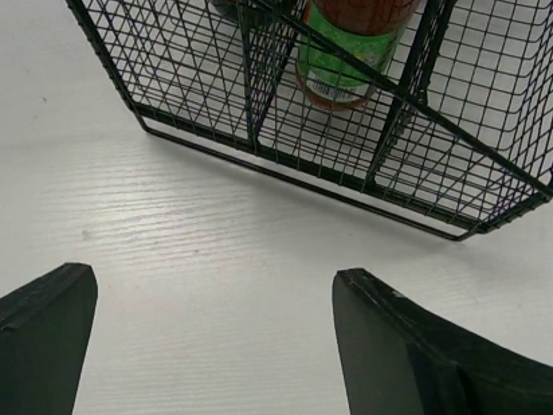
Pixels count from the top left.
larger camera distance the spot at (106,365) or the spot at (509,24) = The spot at (509,24)
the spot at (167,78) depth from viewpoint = 36.4 centimeters
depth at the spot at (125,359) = 32.1 centimeters
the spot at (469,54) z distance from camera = 38.1 centimeters
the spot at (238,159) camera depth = 35.4 centimeters
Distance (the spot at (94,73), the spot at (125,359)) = 20.3 centimeters
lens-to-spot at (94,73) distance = 37.1 centimeters
